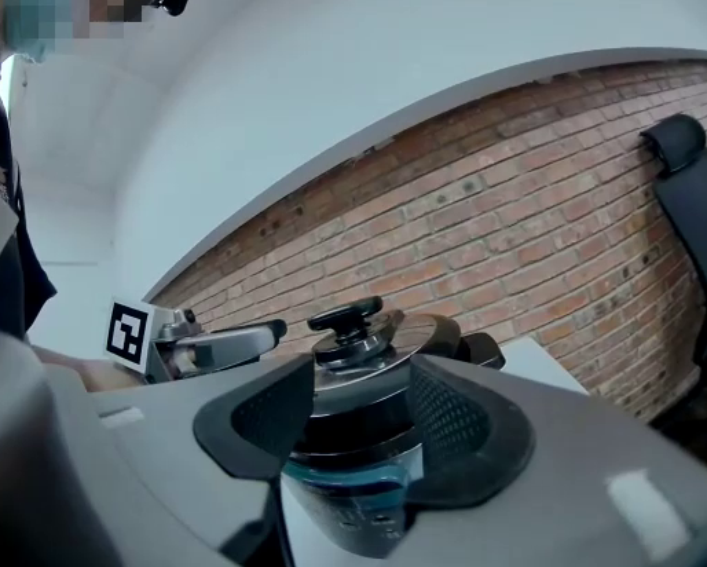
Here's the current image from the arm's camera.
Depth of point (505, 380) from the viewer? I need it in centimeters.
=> around 6.6 centimeters
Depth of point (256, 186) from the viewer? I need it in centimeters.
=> around 60.2 centimeters
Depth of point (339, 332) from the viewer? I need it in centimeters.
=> around 24.2 centimeters
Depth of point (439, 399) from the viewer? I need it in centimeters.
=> around 7.9 centimeters
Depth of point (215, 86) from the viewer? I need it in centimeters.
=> around 69.0 centimeters
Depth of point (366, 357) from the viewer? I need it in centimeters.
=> around 21.5 centimeters
